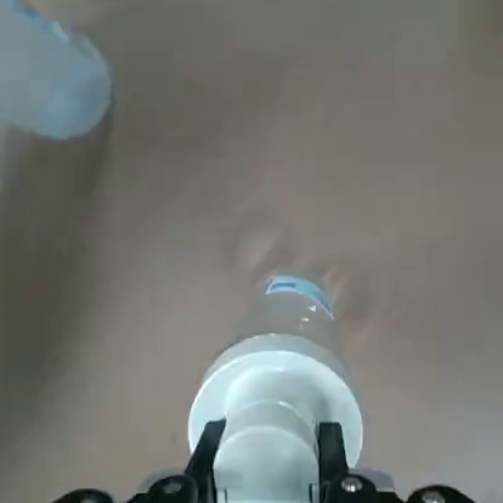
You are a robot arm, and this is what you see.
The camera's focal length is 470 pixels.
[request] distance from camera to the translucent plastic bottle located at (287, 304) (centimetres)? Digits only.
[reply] 24
